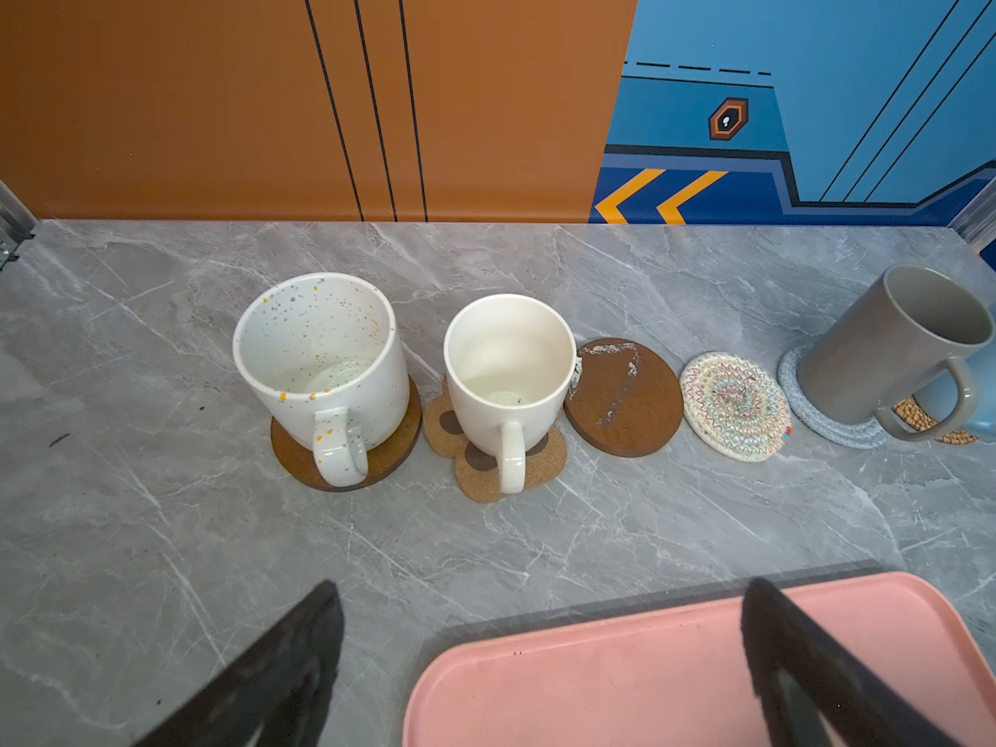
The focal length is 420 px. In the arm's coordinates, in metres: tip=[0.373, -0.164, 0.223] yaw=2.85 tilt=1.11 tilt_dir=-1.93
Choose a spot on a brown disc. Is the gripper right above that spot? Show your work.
Brown disc: pixel (623, 403)
Where the gripper would land: (493, 668)
Error right in the picture ≈ 0.100 m
Error up in the picture ≈ 0.178 m
Picture right, in the arm's axes = (cos(yaw), sin(yaw)) = (cos(2.85), sin(2.85)) = (-0.958, 0.287)
Picture up, in the arm's axes = (-sin(yaw), cos(yaw)) = (-0.287, -0.958)
Move = error right · picture right + error up · picture up = 0.100 · (-0.958, 0.287) + 0.178 · (-0.287, -0.958) = (-0.147, -0.142) m
New position = tip + move = (0.373, -0.164) + (-0.147, -0.142) = (0.226, -0.306) m
Distance to move = √((-0.147)² + (-0.142)²) = 0.204 m
Lined up (within 0.02 m)? 0.204 ≥ 0.02, so no
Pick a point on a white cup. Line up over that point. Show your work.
White cup: pixel (316, 346)
Where the gripper would land: (493, 668)
Error right in the picture ≈ -0.145 m
Error up in the picture ≈ 0.184 m
Picture right, in the arm's axes = (cos(yaw), sin(yaw)) = (cos(2.85), sin(2.85)) = (-0.958, 0.287)
Picture up, in the arm's axes = (-sin(yaw), cos(yaw)) = (-0.287, -0.958)
Move = error right · picture right + error up · picture up = -0.145 · (-0.958, 0.287) + 0.184 · (-0.287, -0.958) = (0.086, -0.218) m
New position = tip + move = (0.373, -0.164) + (0.086, -0.218) = (0.459, -0.382) m
Distance to move = √(0.086² + (-0.218)²) = 0.234 m
Lined up before moving (within 0.02 m)? 0.234 ≥ 0.02, so no
